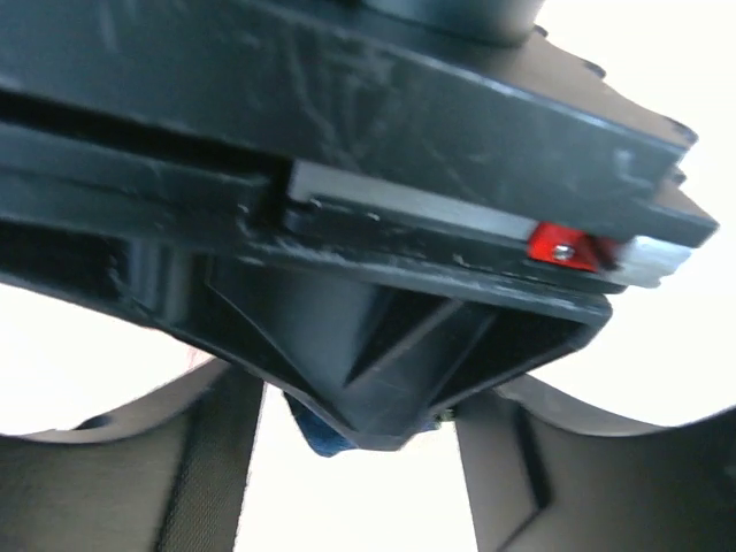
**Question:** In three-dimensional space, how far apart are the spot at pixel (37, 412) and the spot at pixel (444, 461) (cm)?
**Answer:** It comes to 15.1 centimeters.

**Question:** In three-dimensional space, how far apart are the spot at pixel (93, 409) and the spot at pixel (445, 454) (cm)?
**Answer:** It comes to 12.9 centimeters.

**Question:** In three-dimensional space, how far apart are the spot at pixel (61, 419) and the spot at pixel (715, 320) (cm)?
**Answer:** It comes to 23.2 centimeters.

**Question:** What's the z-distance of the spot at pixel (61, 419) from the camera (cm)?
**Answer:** 16.5 centimeters or so.

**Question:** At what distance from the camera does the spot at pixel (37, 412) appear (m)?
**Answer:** I'd say 0.165 meters.

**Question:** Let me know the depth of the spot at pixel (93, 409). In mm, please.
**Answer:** Looks like 164 millimeters.

